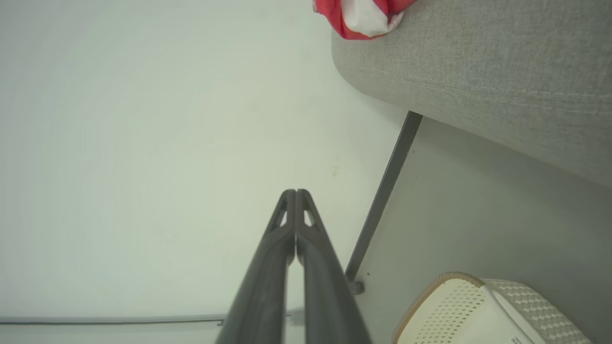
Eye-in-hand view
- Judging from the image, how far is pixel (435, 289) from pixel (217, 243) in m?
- 0.592 m
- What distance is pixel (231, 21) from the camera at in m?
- 0.452 m
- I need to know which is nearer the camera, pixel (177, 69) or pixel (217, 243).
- pixel (177, 69)
